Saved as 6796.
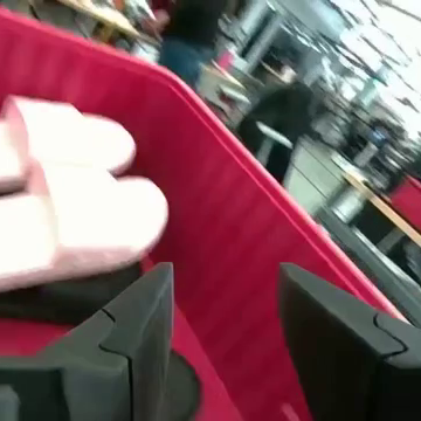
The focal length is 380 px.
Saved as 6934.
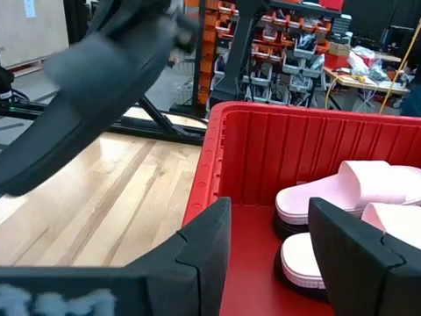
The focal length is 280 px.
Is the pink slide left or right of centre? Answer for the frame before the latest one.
left
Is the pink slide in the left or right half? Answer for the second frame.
right
